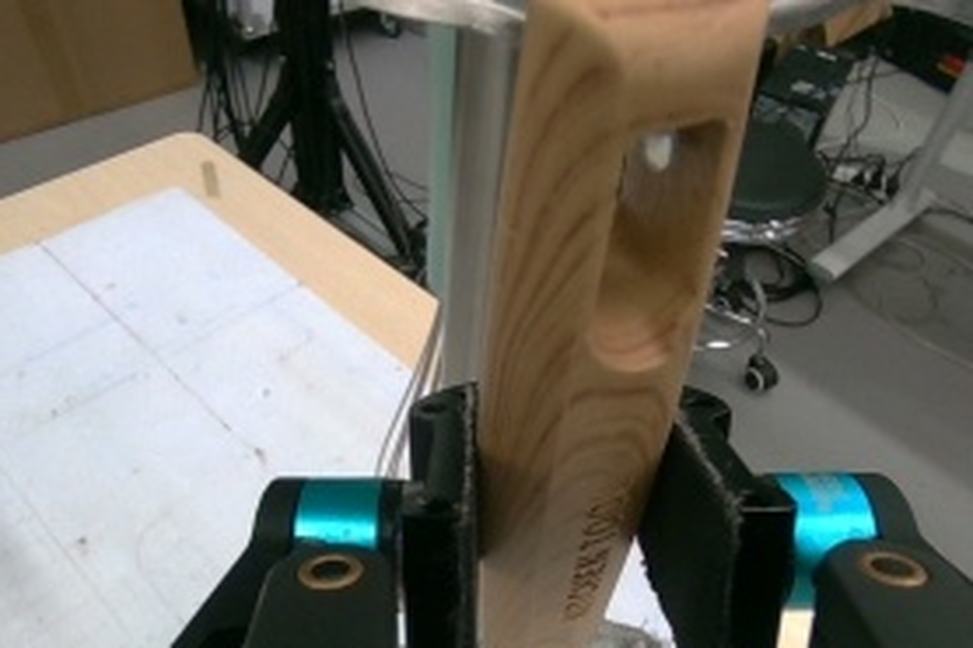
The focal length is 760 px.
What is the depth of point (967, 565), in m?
1.257
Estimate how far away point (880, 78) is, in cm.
244.0
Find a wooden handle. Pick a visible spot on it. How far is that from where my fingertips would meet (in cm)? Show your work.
Where the fingertips would meet: pixel (544, 463), depth ≈ 11.2 cm
Wooden handle: pixel (572, 467), depth ≈ 9.0 cm
Forward = object depth - fingertip depth = 9.0 - 11.2 = -2.2 cm
Right of the fingertips ≈ 0.2 cm
Down from the fingertips ≈ -0.1 cm
Total distance = √(forward² + right² + down²) = √((-2.2)² + 0.2² + (-0.1)²) = 2.2 cm
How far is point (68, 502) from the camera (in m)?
0.483
